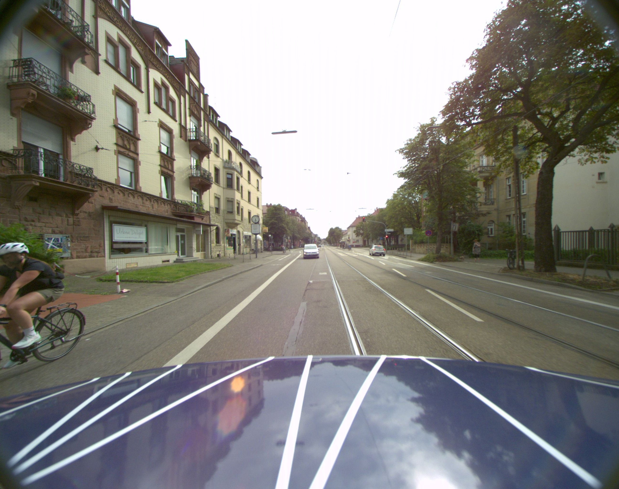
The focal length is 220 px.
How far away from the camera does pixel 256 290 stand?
27.0 ft

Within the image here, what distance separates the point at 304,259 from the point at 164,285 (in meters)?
17.0

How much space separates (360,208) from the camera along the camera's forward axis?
142 feet

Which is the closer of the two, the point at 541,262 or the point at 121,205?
the point at 541,262

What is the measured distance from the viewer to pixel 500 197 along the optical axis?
79.4 ft

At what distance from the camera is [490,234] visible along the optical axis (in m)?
23.0

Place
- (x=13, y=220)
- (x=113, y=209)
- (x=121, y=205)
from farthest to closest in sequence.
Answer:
(x=121, y=205)
(x=113, y=209)
(x=13, y=220)

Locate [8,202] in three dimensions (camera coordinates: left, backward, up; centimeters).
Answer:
(1167, -839, 173)

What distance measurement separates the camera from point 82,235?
1099 centimetres

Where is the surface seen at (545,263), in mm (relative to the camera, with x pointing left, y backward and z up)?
(-10270, -9527, -704)

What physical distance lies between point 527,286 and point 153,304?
14.0 m

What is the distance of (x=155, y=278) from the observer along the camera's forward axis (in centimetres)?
999

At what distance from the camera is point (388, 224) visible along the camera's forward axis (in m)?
46.8

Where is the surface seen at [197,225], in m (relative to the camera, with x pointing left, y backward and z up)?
(10.89, -20.97, 2.09)

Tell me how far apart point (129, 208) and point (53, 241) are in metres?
4.64

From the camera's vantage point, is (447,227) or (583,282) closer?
(583,282)

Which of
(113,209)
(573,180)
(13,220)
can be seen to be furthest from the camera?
(573,180)

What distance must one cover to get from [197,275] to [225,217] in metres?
17.2

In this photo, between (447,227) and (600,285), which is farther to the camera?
(447,227)

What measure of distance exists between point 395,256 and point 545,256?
20.7 m

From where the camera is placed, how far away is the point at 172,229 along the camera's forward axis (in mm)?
17672

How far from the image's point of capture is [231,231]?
26.9 meters

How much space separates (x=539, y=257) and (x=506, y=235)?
1628cm
